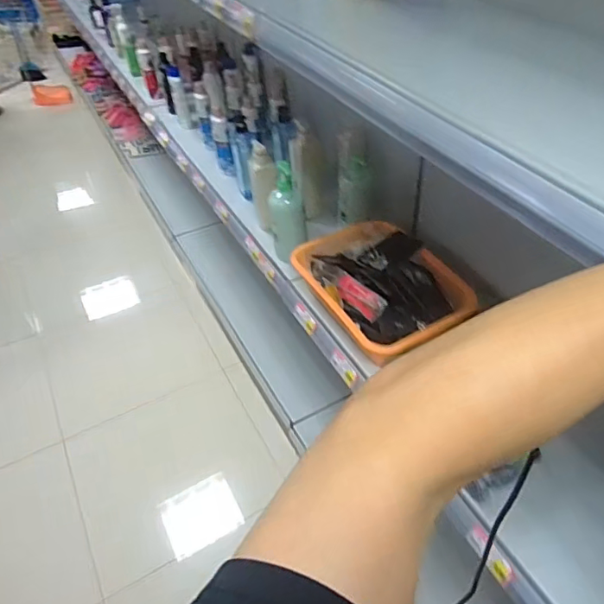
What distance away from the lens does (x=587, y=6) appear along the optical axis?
0.686 m

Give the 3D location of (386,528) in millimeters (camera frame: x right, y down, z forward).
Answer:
(37, 95, 212)

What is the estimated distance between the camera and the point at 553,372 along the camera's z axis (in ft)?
0.733

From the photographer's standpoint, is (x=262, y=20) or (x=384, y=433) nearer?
(x=384, y=433)

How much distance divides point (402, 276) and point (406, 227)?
0.293m

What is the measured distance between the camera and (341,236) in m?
1.258

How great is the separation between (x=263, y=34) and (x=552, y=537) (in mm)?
946

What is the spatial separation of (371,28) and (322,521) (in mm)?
977

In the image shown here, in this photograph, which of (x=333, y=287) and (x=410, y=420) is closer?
(x=410, y=420)

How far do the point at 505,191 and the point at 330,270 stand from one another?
0.707 m

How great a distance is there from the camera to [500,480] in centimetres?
78.2

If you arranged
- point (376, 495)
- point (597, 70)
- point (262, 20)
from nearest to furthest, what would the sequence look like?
point (376, 495) < point (597, 70) < point (262, 20)

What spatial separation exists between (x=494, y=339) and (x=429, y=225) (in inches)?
44.83

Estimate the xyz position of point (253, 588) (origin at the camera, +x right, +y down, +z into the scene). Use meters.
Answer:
(-0.017, 0.111, 0.200)

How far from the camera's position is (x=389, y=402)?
0.237 metres

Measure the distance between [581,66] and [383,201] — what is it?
69.4cm

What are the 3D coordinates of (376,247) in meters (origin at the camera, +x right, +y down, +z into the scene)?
(0.186, -0.129, 1.207)

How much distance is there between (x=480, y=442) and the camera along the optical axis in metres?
0.221

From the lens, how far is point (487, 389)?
0.222m

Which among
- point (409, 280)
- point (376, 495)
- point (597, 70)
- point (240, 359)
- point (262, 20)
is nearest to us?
point (376, 495)

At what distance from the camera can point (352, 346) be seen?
106.4 centimetres

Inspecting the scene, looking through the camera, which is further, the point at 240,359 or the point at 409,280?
the point at 240,359

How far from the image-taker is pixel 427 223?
1325 millimetres
